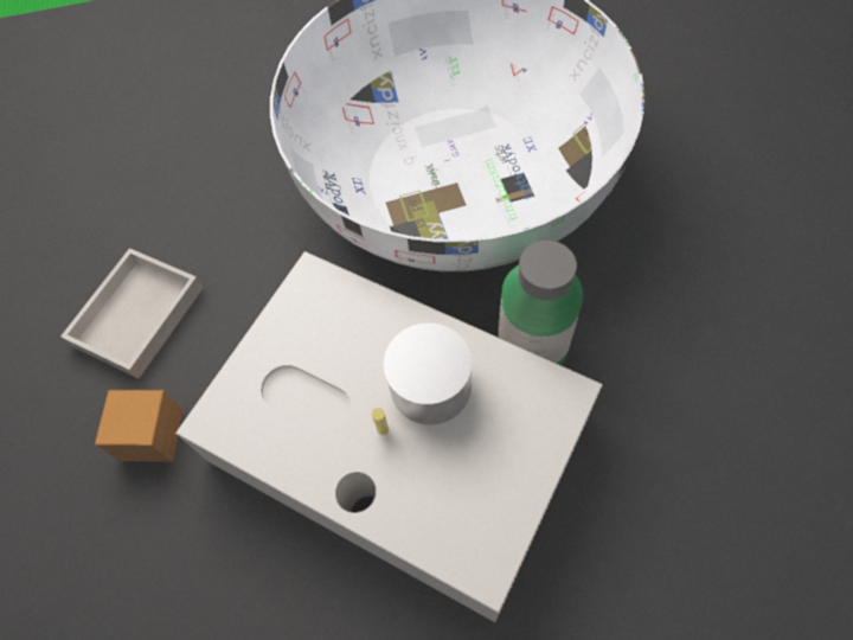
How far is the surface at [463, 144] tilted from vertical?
90°
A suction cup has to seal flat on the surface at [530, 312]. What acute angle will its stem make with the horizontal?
26°
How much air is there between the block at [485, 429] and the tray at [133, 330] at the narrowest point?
2.9 in
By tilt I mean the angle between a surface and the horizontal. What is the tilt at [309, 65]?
79°
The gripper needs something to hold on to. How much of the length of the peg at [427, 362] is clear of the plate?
1.3 in
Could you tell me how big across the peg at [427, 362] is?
1.8 in
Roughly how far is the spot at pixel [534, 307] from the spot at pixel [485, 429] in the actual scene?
2.8 in
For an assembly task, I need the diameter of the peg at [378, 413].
0.3 in
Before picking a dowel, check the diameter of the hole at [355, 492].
0.9 in
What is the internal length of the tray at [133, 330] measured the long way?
2.8 in
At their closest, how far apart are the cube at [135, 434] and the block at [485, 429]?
0.9 in
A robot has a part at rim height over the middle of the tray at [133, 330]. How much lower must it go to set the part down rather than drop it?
0.5 in
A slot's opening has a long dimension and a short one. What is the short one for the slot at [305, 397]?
1.1 in
